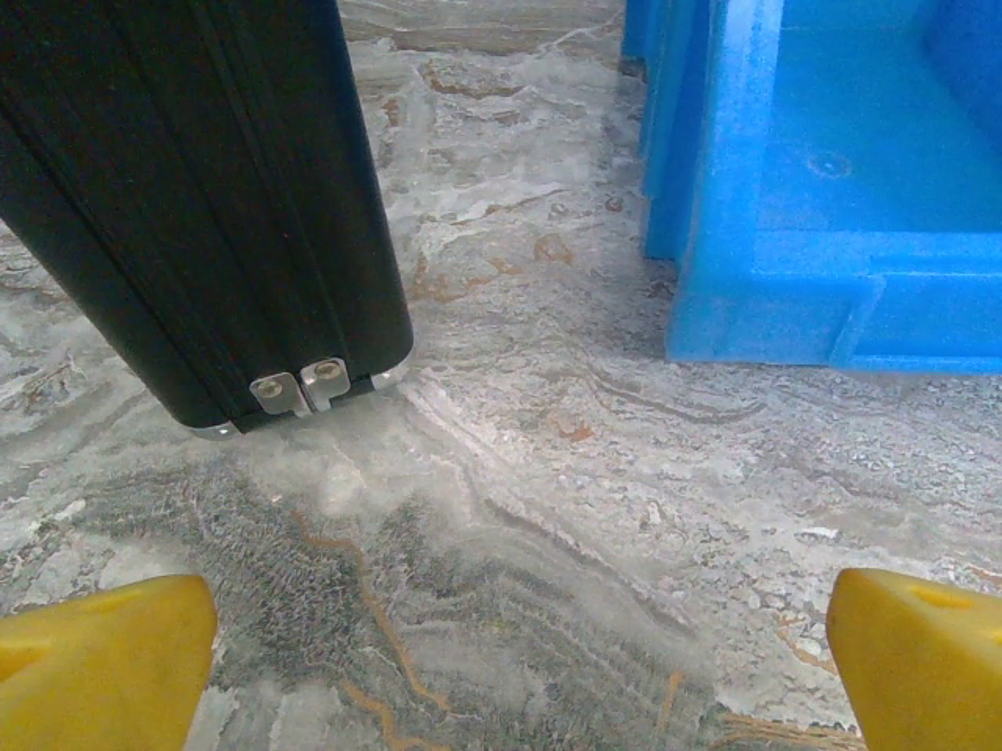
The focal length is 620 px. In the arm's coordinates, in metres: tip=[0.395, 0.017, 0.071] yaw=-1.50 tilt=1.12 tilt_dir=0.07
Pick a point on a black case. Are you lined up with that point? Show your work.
Black case: pixel (190, 183)
Where the gripper would land if lowered straight down: (521, 686)
Gap right in the image ≈ -0.055 m
Gap up in the image ≈ 0.061 m
Image right, in the arm's axes = (cos(yaw), sin(yaw)) = (cos(-1.50), sin(-1.50)) = (0.071, -0.997)
Image up, in the arm's axes = (-sin(yaw), cos(yaw)) = (0.997, 0.071)
Move = gap right × image right + gap up × image up = -0.055 × (0.071, -0.997) + 0.061 × (0.997, 0.071) = (0.057, 0.059) m
Target = tip + move = (0.395, 0.017) + (0.057, 0.059) = (0.452, 0.076) m
Length of the move = √(0.057² + 0.059²) = 0.082 m
Lined up (within 0.02 m)? 0.082 ≥ 0.02, so no
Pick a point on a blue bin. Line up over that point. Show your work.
Blue bin: pixel (822, 133)
Where the gripper would land if lowered straight down: (521, 686)
Gap right in the image ≈ 0.124 m
Gap up in the image ≈ 0.200 m
Image right, in the arm's axes = (cos(yaw), sin(yaw)) = (cos(-1.50), sin(-1.50)) = (0.071, -0.997)
Image up, in the arm's axes = (-sin(yaw), cos(yaw)) = (0.997, 0.071)
Move = gap right × image right + gap up × image up = 0.124 × (0.071, -0.997) + 0.200 × (0.997, 0.071) = (0.208, -0.109) m
Target = tip + move = (0.395, 0.017) + (0.208, -0.109) = (0.603, -0.092) m
Length of the move = √(0.208² + (-0.109)²) = 0.235 m
Already lined up (within 0.02 m)? 0.235 ≥ 0.02, so no
